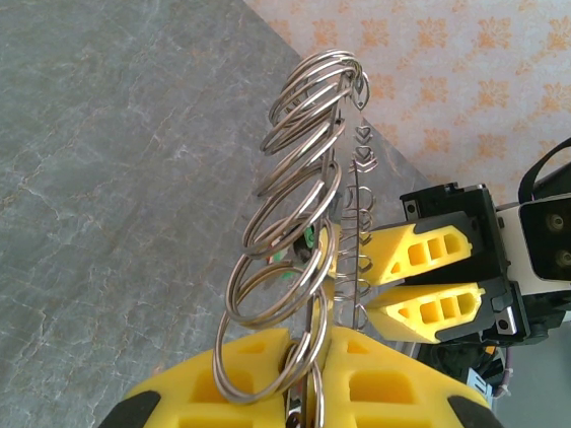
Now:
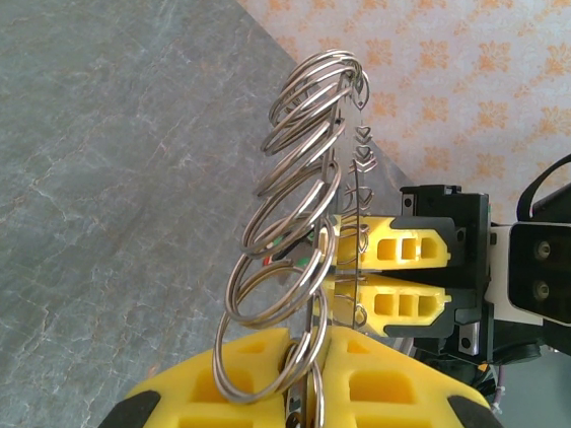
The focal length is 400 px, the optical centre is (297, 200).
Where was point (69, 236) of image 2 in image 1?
[63, 236]
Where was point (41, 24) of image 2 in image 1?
[21, 14]
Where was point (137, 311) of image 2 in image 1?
[138, 310]
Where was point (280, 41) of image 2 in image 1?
[272, 24]
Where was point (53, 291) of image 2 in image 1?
[49, 294]
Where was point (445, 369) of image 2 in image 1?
[453, 356]
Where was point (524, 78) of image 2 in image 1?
[526, 55]
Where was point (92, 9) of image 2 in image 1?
out of view
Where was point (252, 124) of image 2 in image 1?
[247, 111]
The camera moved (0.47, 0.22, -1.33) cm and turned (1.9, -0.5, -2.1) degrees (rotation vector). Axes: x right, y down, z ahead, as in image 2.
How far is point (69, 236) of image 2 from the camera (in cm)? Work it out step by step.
In image 1: (63, 236)
Lens distortion: small
Without the rotation = (63, 236) rotated by (-1.9, 0.5, 2.1) degrees = (66, 241)
Shift in y = 241 - 236 = 5 px, too small to triangulate
Estimated depth ≈ 34.5 cm
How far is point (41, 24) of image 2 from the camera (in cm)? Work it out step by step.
In image 1: (21, 14)
Lens distortion: small
Without the rotation = (21, 14) rotated by (-1.9, 0.5, 2.1) degrees = (37, 21)
Shift in x = 37 - 41 = -4 px, too small to triangulate
Estimated depth ≈ 44.9 cm
